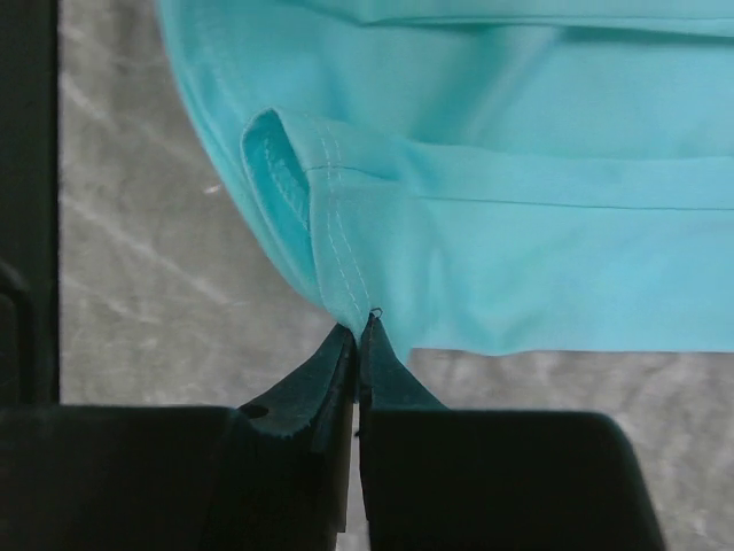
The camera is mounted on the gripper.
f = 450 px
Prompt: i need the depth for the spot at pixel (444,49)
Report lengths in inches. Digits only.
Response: 7.1

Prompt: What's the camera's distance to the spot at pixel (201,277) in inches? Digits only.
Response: 8.7

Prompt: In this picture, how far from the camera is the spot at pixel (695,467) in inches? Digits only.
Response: 9.1

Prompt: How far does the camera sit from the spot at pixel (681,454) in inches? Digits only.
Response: 9.0

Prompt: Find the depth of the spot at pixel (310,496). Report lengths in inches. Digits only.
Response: 2.3

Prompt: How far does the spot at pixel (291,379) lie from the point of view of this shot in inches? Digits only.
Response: 3.7

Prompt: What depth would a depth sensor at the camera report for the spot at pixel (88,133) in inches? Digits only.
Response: 8.1

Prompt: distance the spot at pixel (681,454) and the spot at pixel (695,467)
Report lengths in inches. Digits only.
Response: 0.4

